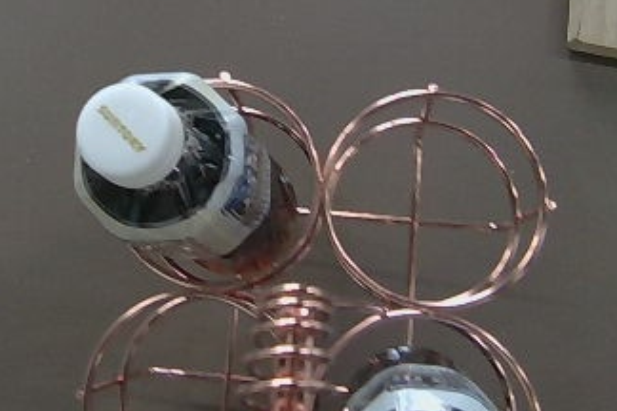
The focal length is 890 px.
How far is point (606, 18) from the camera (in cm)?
54.2
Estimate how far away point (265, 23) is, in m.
0.551
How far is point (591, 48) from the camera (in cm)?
54.1
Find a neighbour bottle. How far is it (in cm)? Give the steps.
Location: (174, 172)
Opposite edges: (118, 236), (247, 122)
Size in the image = sqrt((247 - 118)^2 + (236 - 122)^2) = 172 px
Actual size ≈ 6.3 cm
Distance = focal length * actual size / size in the image = 890 * 6.3 / 172 = 32.6 cm
